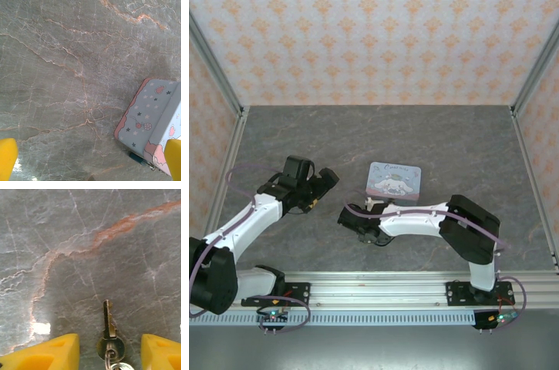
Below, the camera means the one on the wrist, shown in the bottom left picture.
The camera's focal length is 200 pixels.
Break down the path from the hand to the key seen at (x=107, y=316) into its three gripper-frame parts.
Answer:
0.1in left / 0.5in up / 0.2in forward
